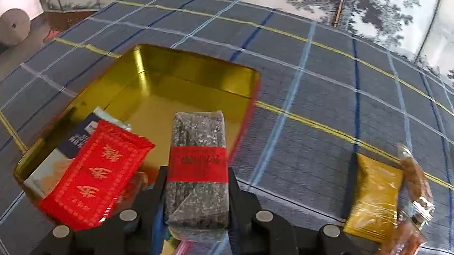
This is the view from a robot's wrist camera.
Do you know how wide the speckled bar is (inches)? 1.0 inches
Could you figure out which of the speckled bar and the orange snack bag is farther away? The orange snack bag
